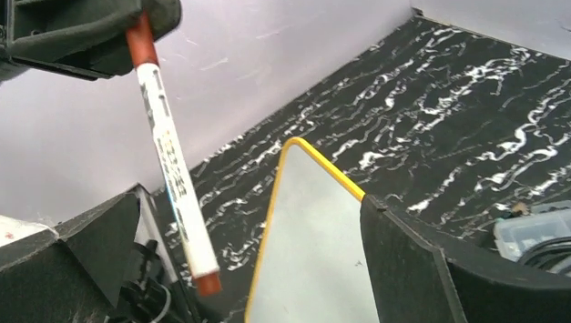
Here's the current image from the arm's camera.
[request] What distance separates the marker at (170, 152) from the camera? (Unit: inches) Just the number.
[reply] 6
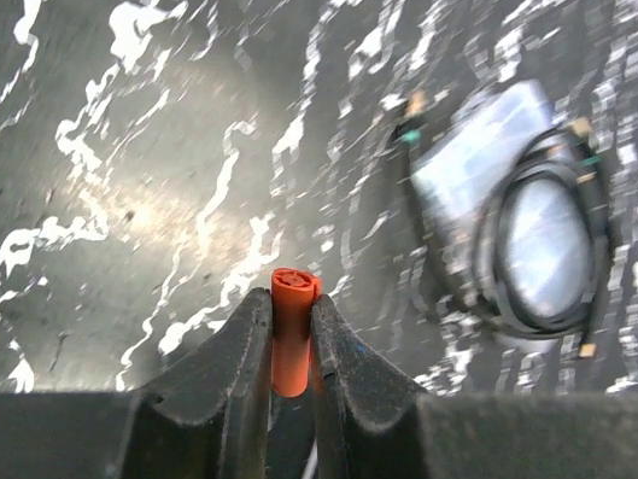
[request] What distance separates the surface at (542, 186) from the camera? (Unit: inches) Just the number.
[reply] 18
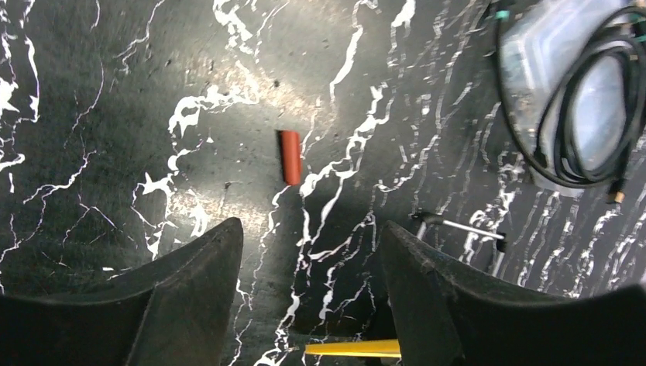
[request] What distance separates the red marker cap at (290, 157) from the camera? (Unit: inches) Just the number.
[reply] 10
